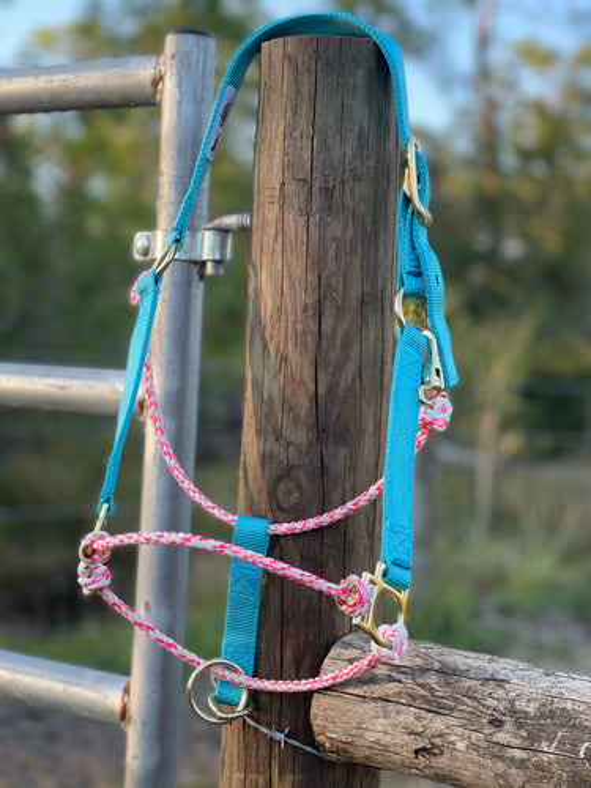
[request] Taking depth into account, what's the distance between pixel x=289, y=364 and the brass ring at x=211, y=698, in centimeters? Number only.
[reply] 27.5
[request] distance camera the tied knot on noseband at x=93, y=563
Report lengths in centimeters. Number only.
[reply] 106.8
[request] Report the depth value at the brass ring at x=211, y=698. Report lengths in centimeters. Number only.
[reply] 105.6
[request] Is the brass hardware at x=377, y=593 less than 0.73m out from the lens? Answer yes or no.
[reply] No.
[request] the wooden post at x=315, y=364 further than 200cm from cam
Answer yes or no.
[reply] No.
